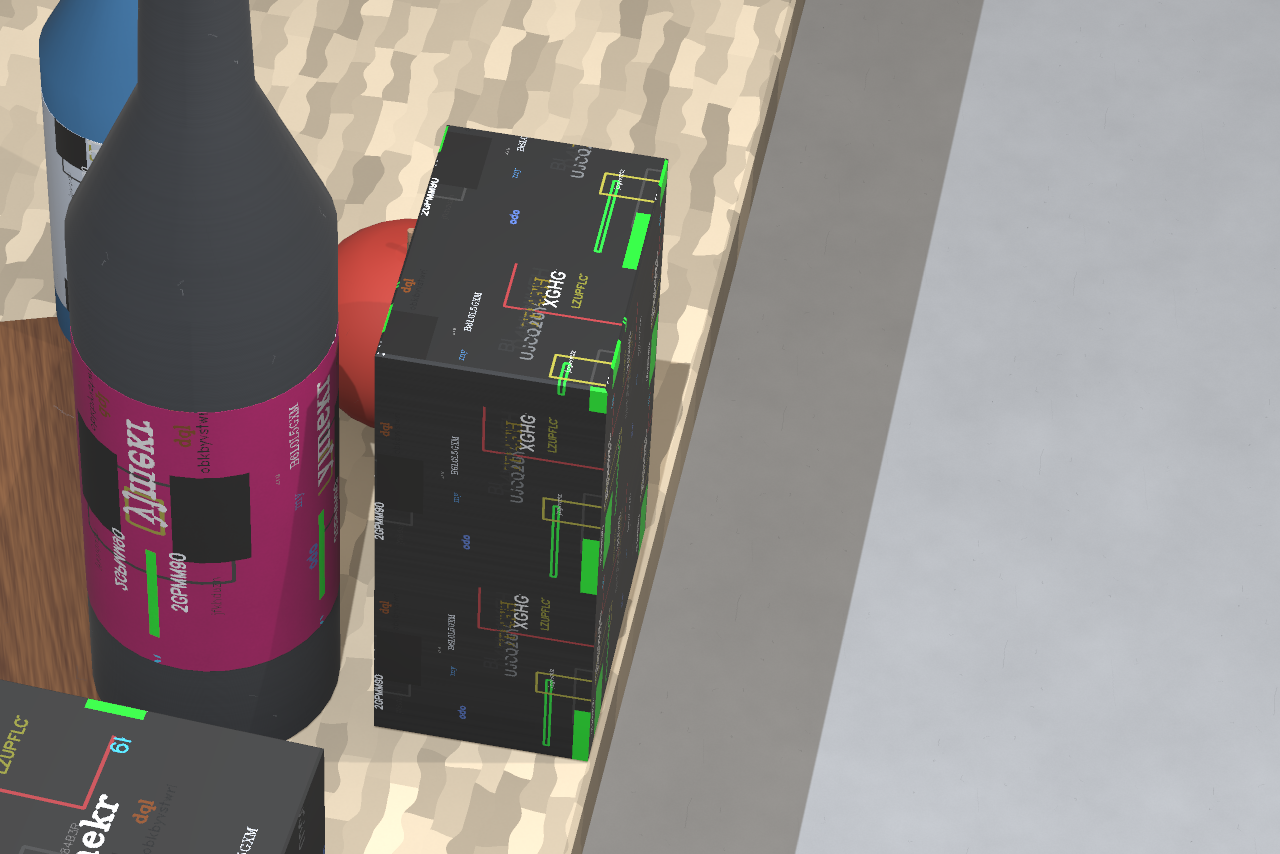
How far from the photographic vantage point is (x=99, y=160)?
1.295 metres

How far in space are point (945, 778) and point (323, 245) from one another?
1306 mm

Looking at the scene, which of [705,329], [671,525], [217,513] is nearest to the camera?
[217,513]

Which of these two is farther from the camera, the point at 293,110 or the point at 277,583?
the point at 293,110

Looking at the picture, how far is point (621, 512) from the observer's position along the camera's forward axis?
4.618 feet

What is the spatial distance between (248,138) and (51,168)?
0.759ft

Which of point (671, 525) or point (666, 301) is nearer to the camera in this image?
point (666, 301)

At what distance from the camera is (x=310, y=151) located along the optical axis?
5.282ft

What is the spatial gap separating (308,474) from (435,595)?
59 mm

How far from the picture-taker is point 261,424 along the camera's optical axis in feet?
4.343

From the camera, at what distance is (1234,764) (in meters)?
2.579

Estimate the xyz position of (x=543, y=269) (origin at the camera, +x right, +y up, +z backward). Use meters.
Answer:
(-0.027, 0.045, -1.344)

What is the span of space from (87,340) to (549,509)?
0.141 metres

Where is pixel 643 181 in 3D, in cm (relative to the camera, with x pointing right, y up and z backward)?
(0.1, 7.1, -137.1)

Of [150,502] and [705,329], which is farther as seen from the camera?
[705,329]

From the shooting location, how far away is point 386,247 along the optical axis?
1.488 meters

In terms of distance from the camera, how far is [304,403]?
1331mm

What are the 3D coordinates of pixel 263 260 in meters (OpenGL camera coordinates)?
(-0.103, 0.045, -1.288)

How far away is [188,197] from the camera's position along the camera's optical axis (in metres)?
1.274

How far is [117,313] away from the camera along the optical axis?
1295 mm

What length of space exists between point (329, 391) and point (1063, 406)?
4.782ft

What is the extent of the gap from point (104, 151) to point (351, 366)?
20.6 cm

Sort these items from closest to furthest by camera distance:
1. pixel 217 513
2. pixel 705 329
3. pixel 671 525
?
pixel 217 513 < pixel 705 329 < pixel 671 525
